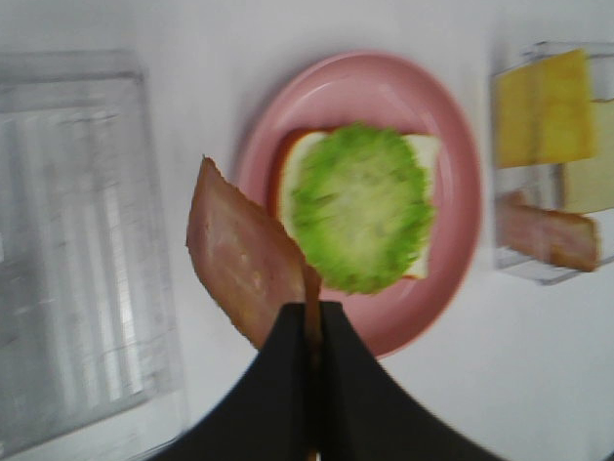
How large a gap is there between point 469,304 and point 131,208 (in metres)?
0.30

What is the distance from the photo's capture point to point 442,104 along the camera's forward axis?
36.1cm

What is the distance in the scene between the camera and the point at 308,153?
1.017 feet

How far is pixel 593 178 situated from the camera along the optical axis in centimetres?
45.2

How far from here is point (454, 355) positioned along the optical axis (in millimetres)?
429

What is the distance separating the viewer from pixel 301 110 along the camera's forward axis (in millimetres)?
323

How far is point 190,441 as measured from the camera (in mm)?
66

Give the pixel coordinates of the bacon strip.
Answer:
(240, 252)

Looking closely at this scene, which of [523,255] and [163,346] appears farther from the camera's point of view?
[523,255]

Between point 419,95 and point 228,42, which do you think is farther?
point 419,95

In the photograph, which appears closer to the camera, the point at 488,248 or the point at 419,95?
the point at 419,95

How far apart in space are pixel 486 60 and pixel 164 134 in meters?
0.29

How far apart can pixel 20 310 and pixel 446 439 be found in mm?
256

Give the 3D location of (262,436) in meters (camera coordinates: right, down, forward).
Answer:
(-0.006, 0.028, 0.067)

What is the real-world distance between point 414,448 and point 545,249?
378mm

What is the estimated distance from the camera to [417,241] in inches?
13.98

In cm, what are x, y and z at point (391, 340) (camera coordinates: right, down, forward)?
(6.3, 8.1, 36.0)

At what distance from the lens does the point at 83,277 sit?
0.892ft
